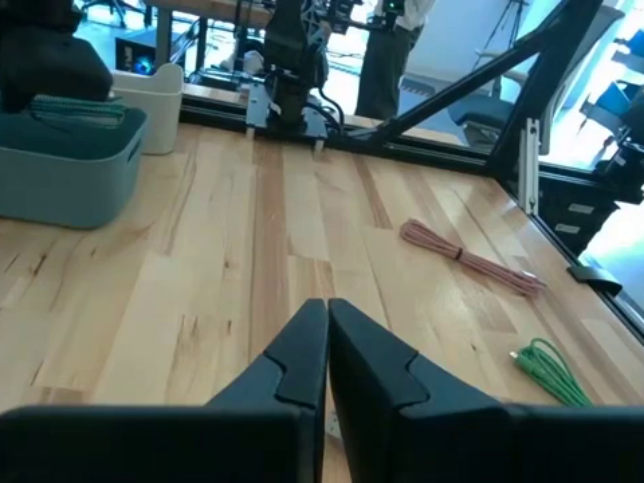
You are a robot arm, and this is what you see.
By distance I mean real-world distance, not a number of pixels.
[INFO] direct distance pixel (476, 31)–pixel (534, 376): 403.2cm
[INFO] pixel (483, 255) camera depth: 54.0cm
[INFO] depth at pixel (120, 322): 32.1cm
[INFO] nearest pick (pixel (464, 423), pixel (476, 31)): pixel (464, 423)
